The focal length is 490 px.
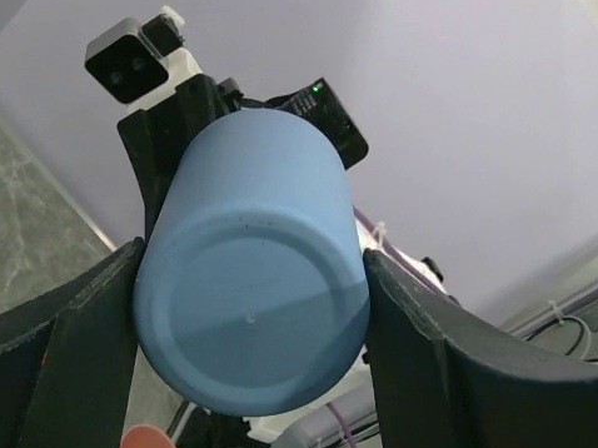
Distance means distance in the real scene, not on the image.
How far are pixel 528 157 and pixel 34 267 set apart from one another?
2.701 feet

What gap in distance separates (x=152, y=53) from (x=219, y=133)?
173 mm

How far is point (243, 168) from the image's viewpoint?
13.4 centimetres

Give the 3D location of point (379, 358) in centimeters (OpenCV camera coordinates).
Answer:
(2.0, 3.3, 12.2)

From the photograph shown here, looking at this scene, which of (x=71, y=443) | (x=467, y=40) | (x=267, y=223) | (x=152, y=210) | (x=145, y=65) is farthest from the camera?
(x=467, y=40)

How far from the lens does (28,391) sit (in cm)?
7.5

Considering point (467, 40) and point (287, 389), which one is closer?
point (287, 389)

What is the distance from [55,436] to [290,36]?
809 mm

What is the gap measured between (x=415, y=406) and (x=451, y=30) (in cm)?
81.9

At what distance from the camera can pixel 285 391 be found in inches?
5.07

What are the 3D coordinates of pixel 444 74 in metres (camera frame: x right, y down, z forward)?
(0.245, -0.251, 0.819)

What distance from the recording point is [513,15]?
784 millimetres

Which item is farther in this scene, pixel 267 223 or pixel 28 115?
pixel 28 115

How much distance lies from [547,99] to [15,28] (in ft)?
3.107

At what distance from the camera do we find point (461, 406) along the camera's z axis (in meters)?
0.070

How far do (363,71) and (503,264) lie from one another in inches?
17.06

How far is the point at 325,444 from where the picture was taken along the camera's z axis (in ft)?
3.271

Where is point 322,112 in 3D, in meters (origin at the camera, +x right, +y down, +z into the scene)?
(0.017, -0.083, 0.361)

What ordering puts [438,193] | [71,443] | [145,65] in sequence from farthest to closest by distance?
[438,193] → [145,65] → [71,443]

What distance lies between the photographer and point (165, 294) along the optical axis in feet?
0.392

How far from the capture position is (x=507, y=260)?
91.1 cm

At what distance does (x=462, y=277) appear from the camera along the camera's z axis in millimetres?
926

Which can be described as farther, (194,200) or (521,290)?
(521,290)
